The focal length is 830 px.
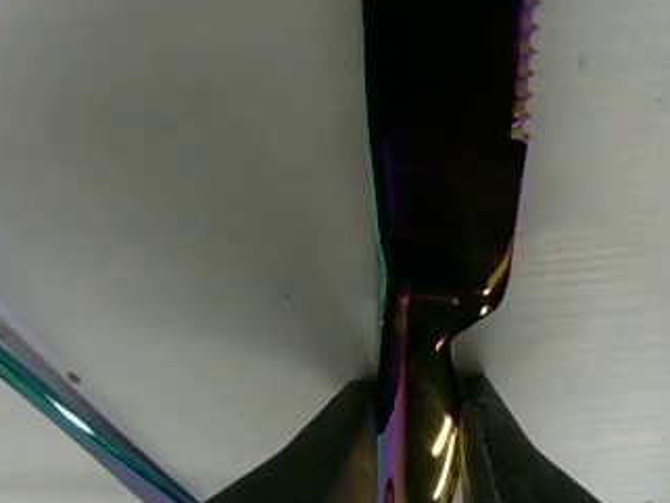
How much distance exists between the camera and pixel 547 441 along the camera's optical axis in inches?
6.29

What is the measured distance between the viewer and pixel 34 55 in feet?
0.339

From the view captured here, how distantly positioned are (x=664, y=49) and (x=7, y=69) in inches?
3.07

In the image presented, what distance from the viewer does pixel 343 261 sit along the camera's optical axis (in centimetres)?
12.5

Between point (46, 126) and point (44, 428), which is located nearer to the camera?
point (46, 126)

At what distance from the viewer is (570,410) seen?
0.495 ft

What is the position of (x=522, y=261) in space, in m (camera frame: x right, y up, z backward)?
(0.028, -0.002, -0.121)

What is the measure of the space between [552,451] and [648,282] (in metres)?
0.055

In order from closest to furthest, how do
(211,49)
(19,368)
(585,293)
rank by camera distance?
(211,49) < (585,293) < (19,368)

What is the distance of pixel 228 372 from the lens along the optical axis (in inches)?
5.95

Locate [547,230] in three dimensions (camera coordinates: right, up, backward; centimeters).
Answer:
(3.1, 0.3, -11.6)

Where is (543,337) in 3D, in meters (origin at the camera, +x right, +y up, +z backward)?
(0.035, -0.014, -0.134)

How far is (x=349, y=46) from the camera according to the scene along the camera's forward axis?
0.097 m

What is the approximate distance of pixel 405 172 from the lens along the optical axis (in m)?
0.103

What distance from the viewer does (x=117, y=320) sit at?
0.142m

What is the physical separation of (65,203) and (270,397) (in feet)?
0.178

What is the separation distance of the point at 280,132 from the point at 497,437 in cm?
4.9

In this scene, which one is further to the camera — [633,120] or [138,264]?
[138,264]

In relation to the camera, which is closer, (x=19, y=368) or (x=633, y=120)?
(x=633, y=120)

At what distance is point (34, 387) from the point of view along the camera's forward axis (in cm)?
15.6

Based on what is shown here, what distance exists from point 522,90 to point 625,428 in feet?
0.287

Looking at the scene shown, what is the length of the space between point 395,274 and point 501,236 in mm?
17

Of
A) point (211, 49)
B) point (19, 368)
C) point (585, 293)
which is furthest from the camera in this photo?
point (19, 368)
